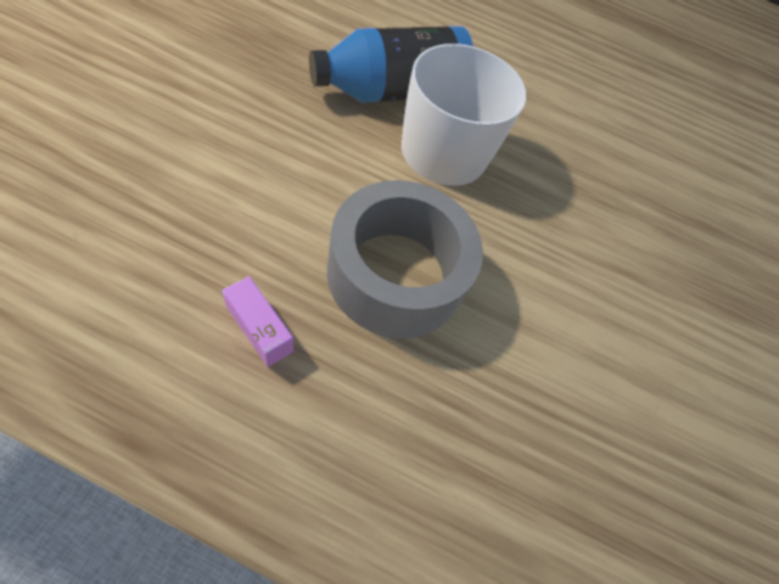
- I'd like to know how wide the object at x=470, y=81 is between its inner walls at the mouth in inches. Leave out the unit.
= 3.6
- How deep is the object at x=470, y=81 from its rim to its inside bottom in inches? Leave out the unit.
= 2.9
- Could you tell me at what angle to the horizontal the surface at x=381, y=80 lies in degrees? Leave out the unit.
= 76
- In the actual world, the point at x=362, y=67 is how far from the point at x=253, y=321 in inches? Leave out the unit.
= 9.8
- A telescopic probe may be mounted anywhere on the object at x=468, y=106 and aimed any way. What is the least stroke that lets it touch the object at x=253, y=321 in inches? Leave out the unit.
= 7.2
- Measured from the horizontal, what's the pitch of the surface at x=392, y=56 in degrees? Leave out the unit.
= 39
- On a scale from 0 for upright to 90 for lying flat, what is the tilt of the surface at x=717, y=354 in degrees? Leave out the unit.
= 90
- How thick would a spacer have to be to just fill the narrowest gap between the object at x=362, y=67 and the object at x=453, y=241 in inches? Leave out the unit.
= 4.7
